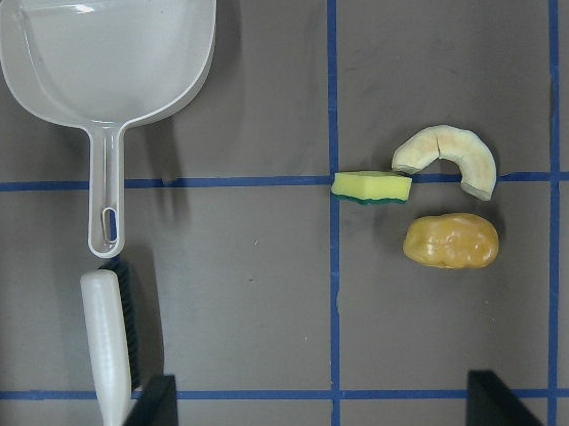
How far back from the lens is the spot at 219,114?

525 mm.

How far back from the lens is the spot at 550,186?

517 mm.

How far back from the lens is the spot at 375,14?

516 mm.

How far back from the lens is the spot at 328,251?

527 mm.

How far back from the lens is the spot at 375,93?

520 mm.

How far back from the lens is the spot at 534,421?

114 mm.

